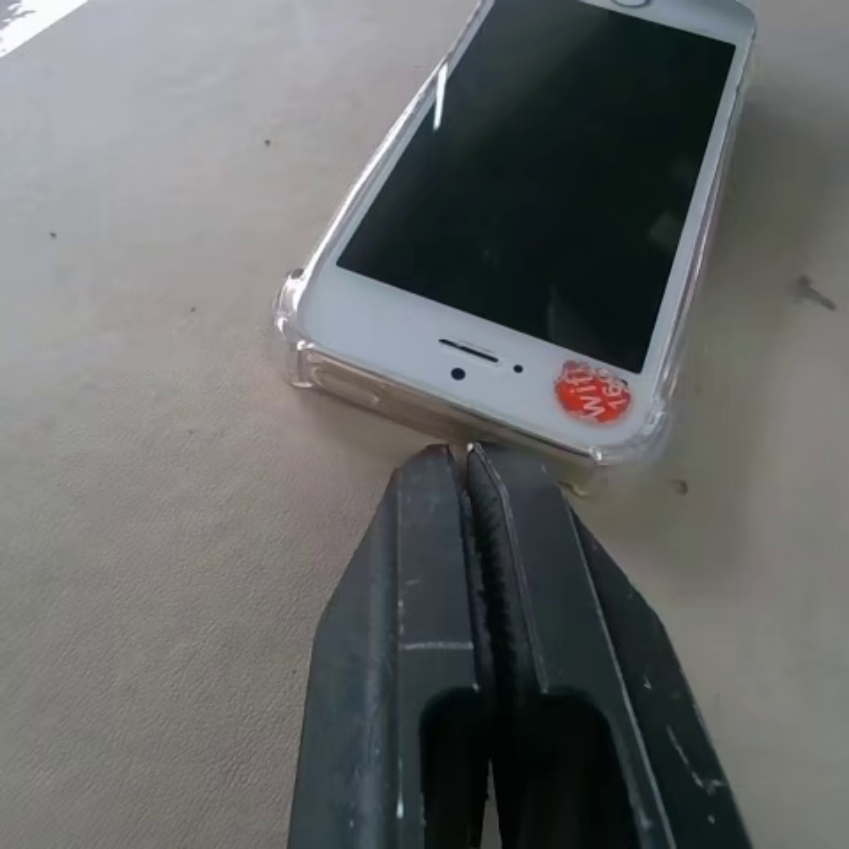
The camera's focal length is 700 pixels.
the small red sticker width (real):
1.1 centimetres
real distance the case at (591, 467) to the phone at (496, 287):
3.3 centimetres
